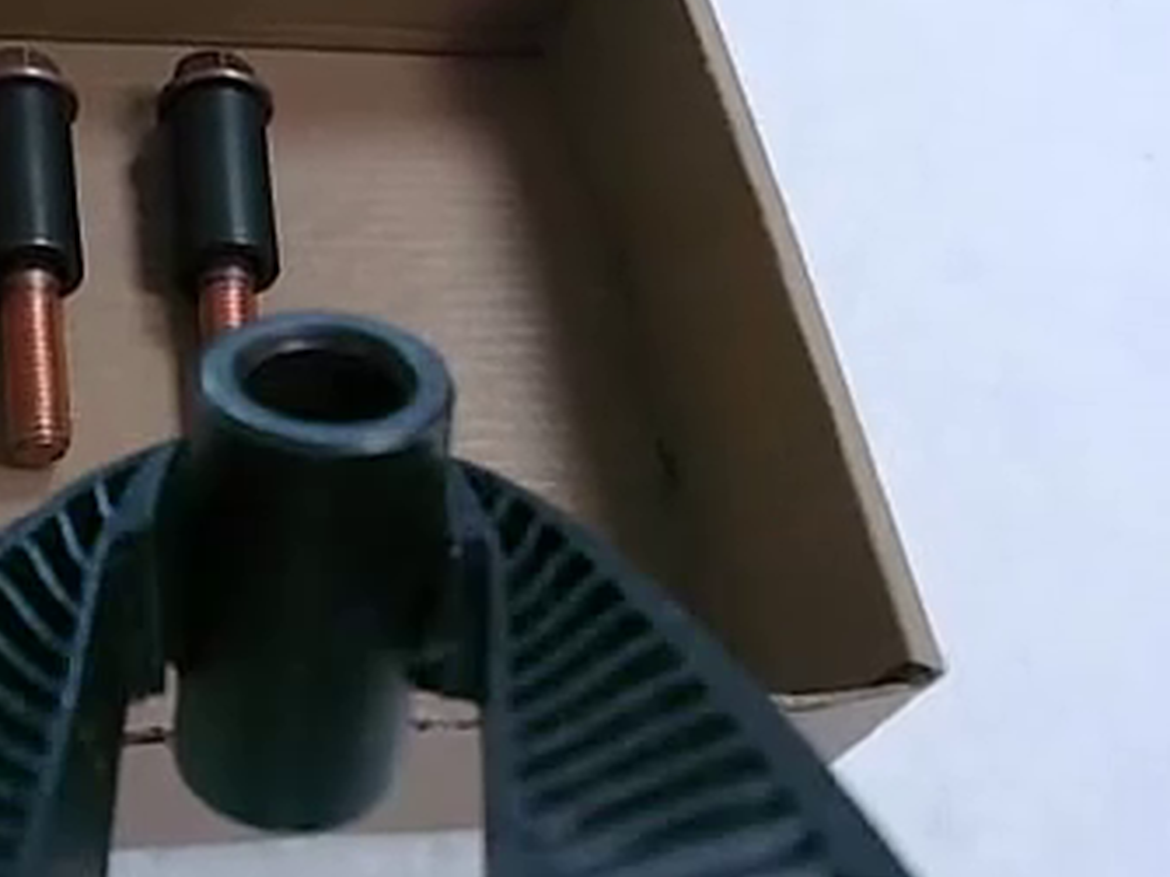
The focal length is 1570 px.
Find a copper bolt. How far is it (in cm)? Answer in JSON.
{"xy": [33, 340], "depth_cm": 24.3}
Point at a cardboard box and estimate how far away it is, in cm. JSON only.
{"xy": [522, 165], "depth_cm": 29.5}
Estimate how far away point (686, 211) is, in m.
0.256
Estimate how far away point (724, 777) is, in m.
0.092
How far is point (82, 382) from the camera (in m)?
0.251
